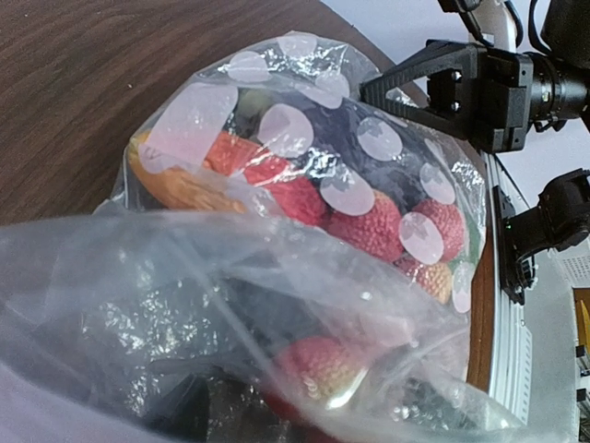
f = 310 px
| sensor-to-spot at (247, 85) distance | 13.3 cm |
| the spot at (497, 77) observed depth | 15.6 cm |
| viewer distance to the spot at (183, 75) | 18.9 cm |
| range the spot at (527, 363) to the spot at (497, 77) | 36.8 cm |
| straight-line distance the spot at (247, 85) to the spot at (391, 245) | 9.7 cm |
| range delta the spot at (357, 29) minus the spot at (183, 319) | 29.1 cm |
